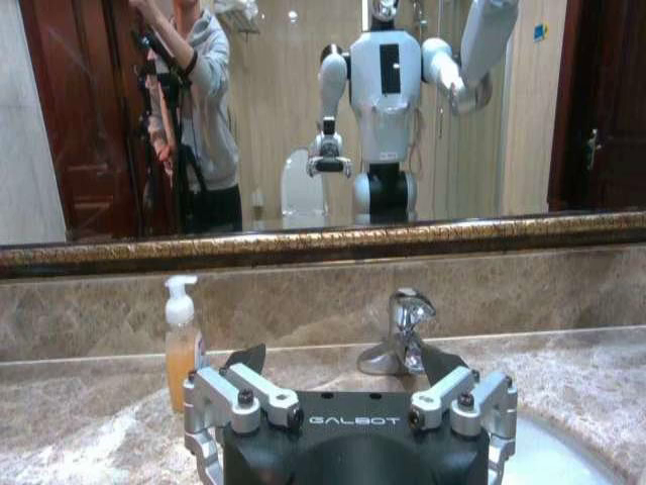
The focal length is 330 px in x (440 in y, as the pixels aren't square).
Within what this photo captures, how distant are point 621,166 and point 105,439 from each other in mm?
1490

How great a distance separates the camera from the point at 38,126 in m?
0.920

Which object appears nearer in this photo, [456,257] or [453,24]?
[456,257]

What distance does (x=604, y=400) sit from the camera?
15.35 inches

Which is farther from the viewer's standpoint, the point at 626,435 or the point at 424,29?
the point at 424,29

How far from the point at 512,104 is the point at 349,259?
150.2 centimetres

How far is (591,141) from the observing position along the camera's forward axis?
1.202 meters

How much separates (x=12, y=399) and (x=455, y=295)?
639mm

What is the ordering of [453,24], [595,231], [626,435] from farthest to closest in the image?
[453,24] > [595,231] > [626,435]

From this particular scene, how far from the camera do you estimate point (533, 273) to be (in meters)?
0.496

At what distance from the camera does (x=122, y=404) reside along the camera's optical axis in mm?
428

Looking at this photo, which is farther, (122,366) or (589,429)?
(122,366)

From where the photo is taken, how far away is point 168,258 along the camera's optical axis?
48.7cm

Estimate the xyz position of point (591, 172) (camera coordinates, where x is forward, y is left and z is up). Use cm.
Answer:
(121.2, -98.4, 20.1)

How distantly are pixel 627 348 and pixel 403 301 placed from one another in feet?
1.161

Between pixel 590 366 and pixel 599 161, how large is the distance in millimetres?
1025

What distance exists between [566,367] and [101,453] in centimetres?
58.8

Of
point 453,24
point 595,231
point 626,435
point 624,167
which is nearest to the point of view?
point 626,435

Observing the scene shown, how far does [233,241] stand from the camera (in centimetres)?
48.6

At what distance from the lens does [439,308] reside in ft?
1.684

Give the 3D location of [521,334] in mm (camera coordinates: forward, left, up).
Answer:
(521, -310, -108)

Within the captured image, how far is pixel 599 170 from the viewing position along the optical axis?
1183mm

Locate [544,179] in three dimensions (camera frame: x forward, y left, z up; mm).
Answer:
(1405, -936, 211)
